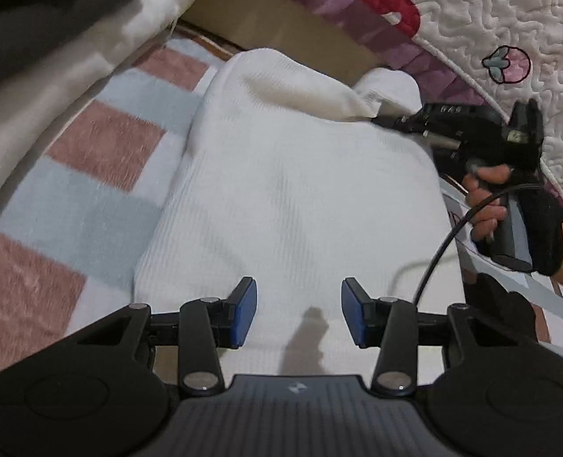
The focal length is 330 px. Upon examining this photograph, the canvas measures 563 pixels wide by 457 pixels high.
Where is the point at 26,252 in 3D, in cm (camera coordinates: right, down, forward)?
(-13.9, 1.5, 14.0)

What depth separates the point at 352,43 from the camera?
0.357 m

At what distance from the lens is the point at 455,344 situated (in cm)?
7.4

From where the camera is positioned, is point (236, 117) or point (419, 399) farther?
point (236, 117)

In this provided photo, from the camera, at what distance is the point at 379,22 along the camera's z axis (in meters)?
0.322

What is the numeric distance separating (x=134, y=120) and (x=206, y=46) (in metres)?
0.173

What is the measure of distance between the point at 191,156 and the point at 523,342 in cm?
20.0

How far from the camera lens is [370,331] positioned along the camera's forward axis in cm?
10.5

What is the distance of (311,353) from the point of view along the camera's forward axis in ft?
0.565

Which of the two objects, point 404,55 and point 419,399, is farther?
point 404,55

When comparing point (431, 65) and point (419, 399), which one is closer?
point (419, 399)

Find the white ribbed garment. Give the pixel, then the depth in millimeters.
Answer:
(292, 200), 220 millimeters

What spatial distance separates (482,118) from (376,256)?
170 mm

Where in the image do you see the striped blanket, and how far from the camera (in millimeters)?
(84, 183), 181 millimeters

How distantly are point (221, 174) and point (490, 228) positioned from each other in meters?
0.230

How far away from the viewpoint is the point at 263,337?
16.7 cm

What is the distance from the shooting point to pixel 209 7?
332 mm

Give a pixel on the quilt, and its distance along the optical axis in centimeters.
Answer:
(490, 2), 27.3 centimeters

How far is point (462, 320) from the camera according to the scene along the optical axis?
3.24 inches

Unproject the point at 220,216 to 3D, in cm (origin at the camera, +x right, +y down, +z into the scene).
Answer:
(-3.5, -0.7, 19.1)
